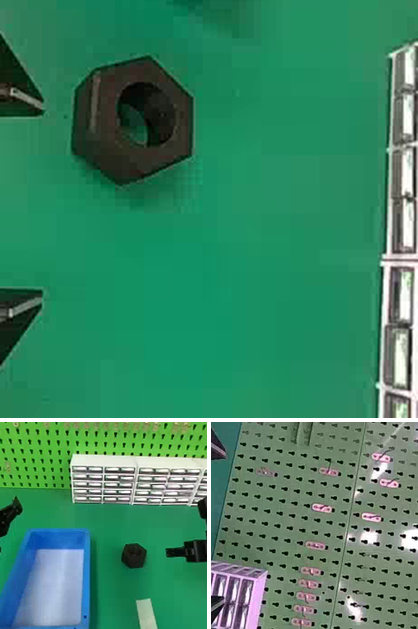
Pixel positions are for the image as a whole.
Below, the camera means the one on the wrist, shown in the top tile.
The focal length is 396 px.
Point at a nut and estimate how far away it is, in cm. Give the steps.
Pixel: (100, 132)
Edges: (132, 59), (132, 181)
Size in pixels = 181 - 59 = 122 px
Real size: about 9.2 cm
Depth = focal length * real size / size in pixels = 396 * 9.2 / 122 = 29.9 cm
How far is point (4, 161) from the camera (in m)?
0.284
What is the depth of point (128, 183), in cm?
32.0
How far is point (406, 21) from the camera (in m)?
0.671
